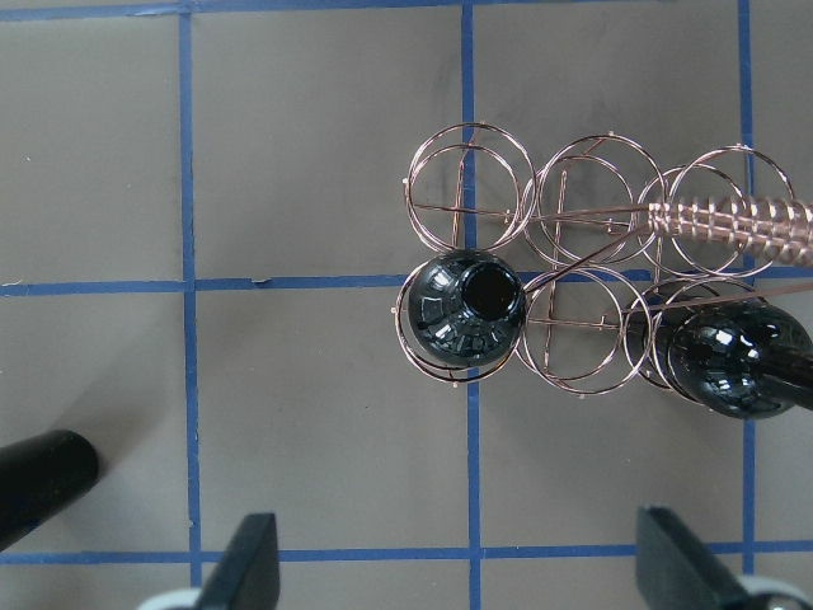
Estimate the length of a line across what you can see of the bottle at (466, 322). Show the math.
Actual size ≈ 6.8 cm
Opposite edges: (466, 250), (466, 366)
Apparent size = 366 - 250 = 116 px
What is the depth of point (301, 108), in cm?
50.4
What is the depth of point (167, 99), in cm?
50.4
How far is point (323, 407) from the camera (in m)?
0.510
